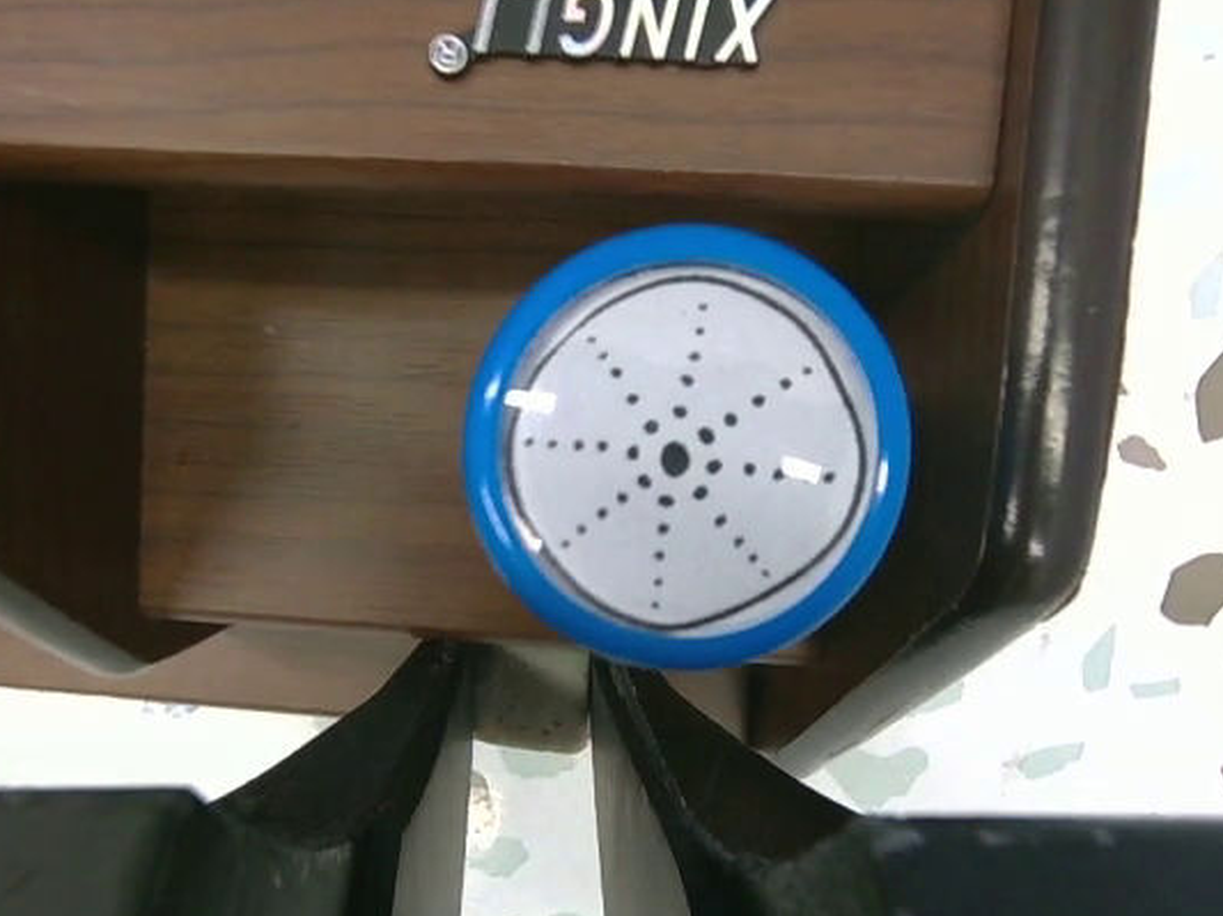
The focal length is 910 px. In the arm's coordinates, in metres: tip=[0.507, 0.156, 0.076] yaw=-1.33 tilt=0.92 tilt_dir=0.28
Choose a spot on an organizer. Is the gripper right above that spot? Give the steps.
Organizer: at (315, 109)
Going straight down, the gripper lands at: (530, 643)
Error right in the image ~ -0.014 m
Error up in the image ~ 0.052 m
Image right, in the arm's axes = (cos(yaw), sin(yaw)) = (cos(-1.33), sin(-1.33)) = (0.238, -0.971)
Image up, in the arm's axes = (-sin(yaw), cos(yaw)) = (0.971, 0.238)
Move = error right * image right + error up * image up = -0.014 * (0.238, -0.971) + 0.052 * (0.971, 0.238) = (0.047, 0.026) m
Goal = tip + move = (0.507, 0.156) + (0.047, 0.026) = (0.554, 0.182) m
Distance to move = sqrt(0.047**2 + 0.026**2) = 0.054 m
Lined up (within 0.02 m)? 0.054 >= 0.02, so no
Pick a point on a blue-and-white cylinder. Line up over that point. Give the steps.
Blue-and-white cylinder: at (687, 446)
Going straight down, the gripper lands at: (530, 643)
Error right in the image ~ 0.018 m
Error up in the image ~ 0.021 m
Image right, in the arm's axes = (cos(yaw), sin(yaw)) = (cos(-1.33), sin(-1.33)) = (0.238, -0.971)
Image up, in the arm's axes = (-sin(yaw), cos(yaw)) = (0.971, 0.238)
Move = error right * image right + error up * image up = 0.018 * (0.238, -0.971) + 0.021 * (0.971, 0.238) = (0.025, -0.012) m
Goal = tip + move = (0.507, 0.156) + (0.025, -0.012) = (0.532, 0.144) m
Distance to move = sqrt(0.025**2 + (-0.012)**2) = 0.028 m
Lined up already (within 0.02 m)? 0.028 >= 0.02, so no
